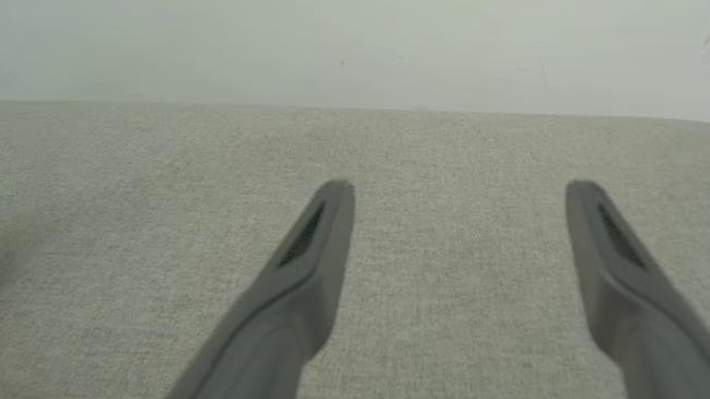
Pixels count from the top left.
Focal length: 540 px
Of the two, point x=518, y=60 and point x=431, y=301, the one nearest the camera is point x=431, y=301.
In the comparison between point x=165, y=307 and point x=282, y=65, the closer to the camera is point x=165, y=307.
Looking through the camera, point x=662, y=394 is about 2.4 inches away.
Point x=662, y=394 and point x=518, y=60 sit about 22.8 inches from each other.
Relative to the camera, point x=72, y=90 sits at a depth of 27.2 inches.
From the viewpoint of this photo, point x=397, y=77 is 24.5 inches away.
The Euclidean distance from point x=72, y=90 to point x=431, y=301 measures 23.7 inches.
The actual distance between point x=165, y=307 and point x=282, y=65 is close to 16.8 inches.
